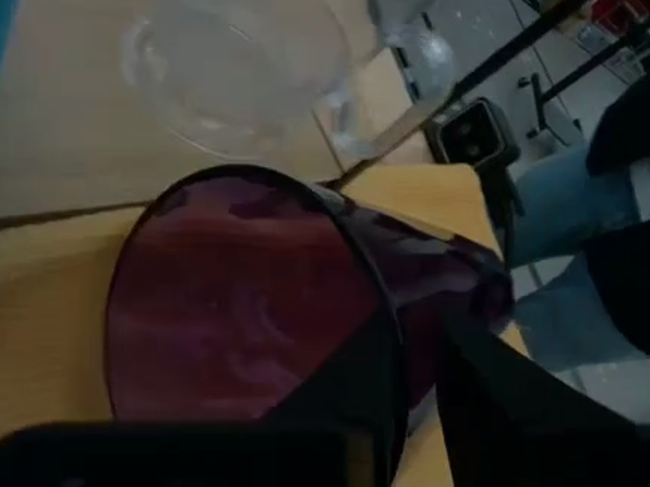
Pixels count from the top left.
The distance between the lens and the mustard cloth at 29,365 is 127 mm.
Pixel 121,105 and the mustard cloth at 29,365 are 81 mm apart.
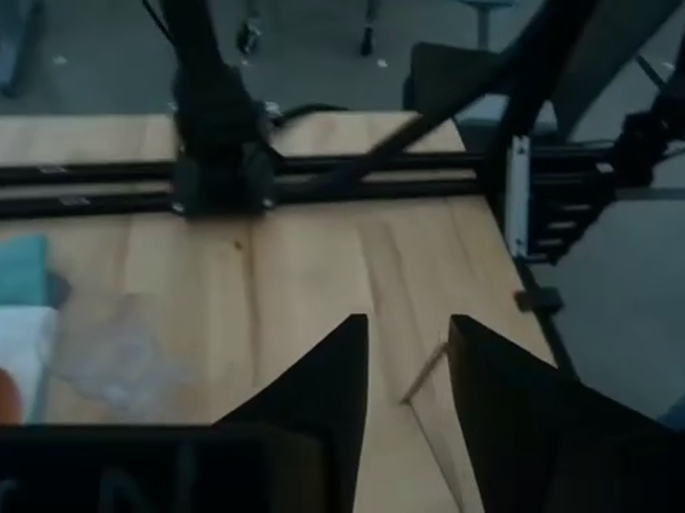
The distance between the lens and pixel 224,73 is 466 mm.
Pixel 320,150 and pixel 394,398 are 381 mm apart.
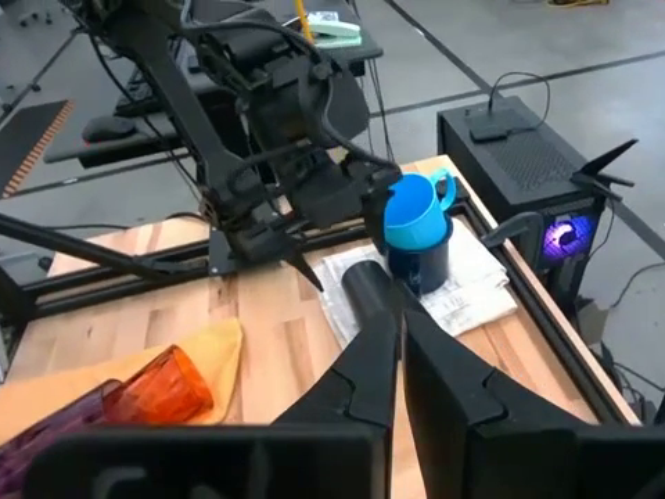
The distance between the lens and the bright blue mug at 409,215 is 570 mm.
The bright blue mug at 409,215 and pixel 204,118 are 297 mm apart.
